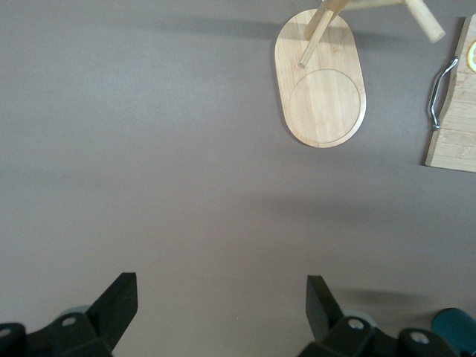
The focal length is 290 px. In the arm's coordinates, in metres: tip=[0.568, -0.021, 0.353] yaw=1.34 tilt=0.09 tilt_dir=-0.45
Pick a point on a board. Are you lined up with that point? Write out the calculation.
Board: at (323, 94)
Where the gripper would land: (238, 180)
Offset right in the picture ≈ 0.145 m
Offset up in the picture ≈ 0.144 m
Picture right, in the arm's axes = (cos(yaw), sin(yaw)) = (cos(1.34), sin(1.34)) = (0.229, 0.973)
Picture up, in the arm's axes = (-sin(yaw), cos(yaw)) = (-0.973, 0.229)
Move = offset right × picture right + offset up × picture up = 0.145 × (0.229, 0.973) + 0.144 × (-0.973, 0.229) = (-0.107, 0.174) m
Goal = tip + move = (0.568, -0.021) + (-0.107, 0.174) = (0.461, 0.153) m
Distance to move = √((-0.107)² + 0.174²) = 0.204 m
Lined up (within 0.02 m)? 0.204 ≥ 0.02, so no
